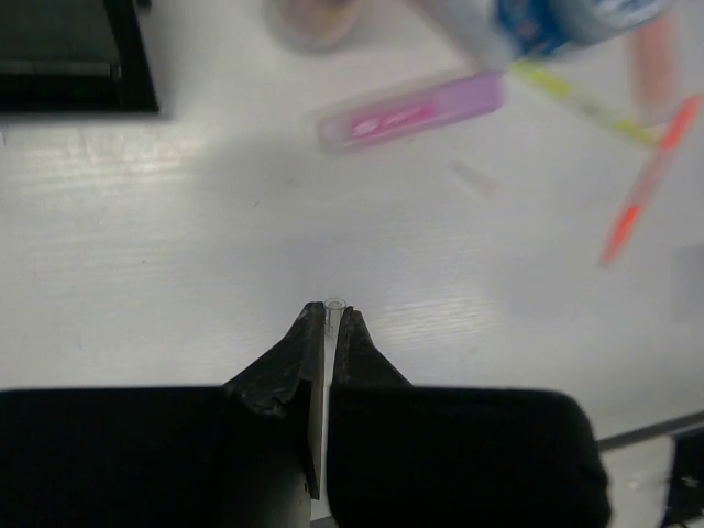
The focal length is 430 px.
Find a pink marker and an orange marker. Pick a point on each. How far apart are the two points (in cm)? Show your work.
Pink marker: at (473, 96), depth ≈ 25.5 cm
Orange marker: at (653, 173), depth ≈ 32.7 cm
Difference across the image ≈ 16.2 cm
Depth difference = 32.7 − 25.5 = 7.2 cm
Total distance = √(difference across the image² + depth difference²) = √(16.2² + 7.2²) = 17.7 cm
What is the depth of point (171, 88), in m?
0.224
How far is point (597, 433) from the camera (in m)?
0.372
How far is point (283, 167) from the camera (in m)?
0.249
